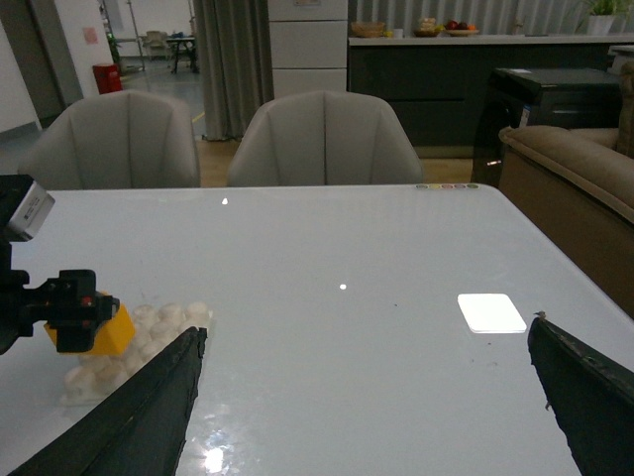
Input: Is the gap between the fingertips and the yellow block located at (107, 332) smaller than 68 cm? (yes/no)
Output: yes
